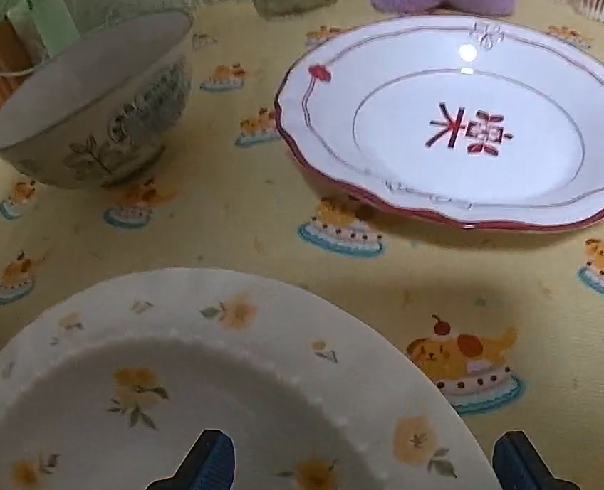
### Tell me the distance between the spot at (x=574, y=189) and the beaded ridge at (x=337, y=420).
129 millimetres

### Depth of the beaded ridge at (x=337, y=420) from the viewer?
101 millimetres

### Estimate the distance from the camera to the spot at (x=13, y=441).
123 millimetres

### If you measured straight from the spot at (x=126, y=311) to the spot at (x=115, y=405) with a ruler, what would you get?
32 millimetres

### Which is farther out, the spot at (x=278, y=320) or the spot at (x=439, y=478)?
the spot at (x=278, y=320)

